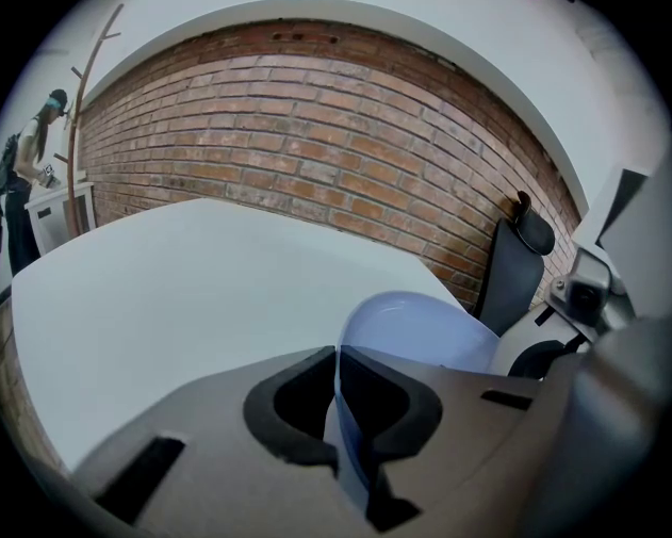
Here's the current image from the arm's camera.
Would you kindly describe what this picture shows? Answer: A fisheye view shows a gripper holding a pale blue dish-like object by a white table, with a brick wall and a dark chair behind and a person standing at the far left.
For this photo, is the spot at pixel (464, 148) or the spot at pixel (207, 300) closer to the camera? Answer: The spot at pixel (207, 300)
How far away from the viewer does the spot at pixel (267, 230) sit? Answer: 367 mm
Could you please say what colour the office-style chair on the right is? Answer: The chair is black or dark grey.
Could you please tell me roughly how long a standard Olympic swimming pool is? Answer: 50 metres
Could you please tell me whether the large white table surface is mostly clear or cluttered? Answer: Mostly clear
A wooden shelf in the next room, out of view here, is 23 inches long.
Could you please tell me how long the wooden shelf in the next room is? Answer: 23 inches
